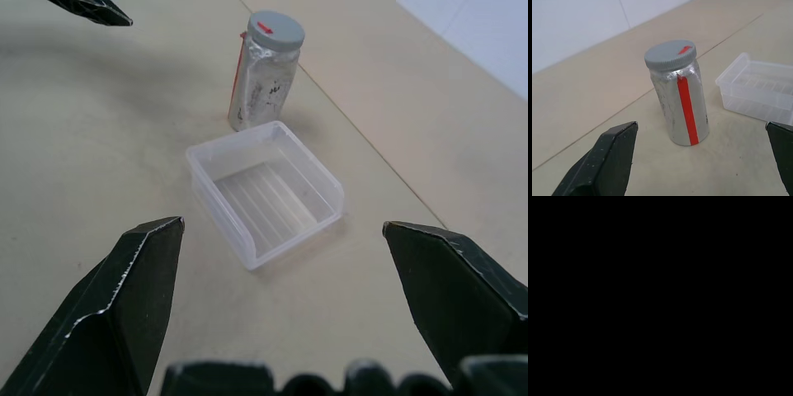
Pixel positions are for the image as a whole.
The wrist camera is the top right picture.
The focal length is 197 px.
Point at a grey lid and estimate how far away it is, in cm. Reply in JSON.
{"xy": [670, 54], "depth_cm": 18.8}
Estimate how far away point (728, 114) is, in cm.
27.5
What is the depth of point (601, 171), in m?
0.06
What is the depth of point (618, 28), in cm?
65.6
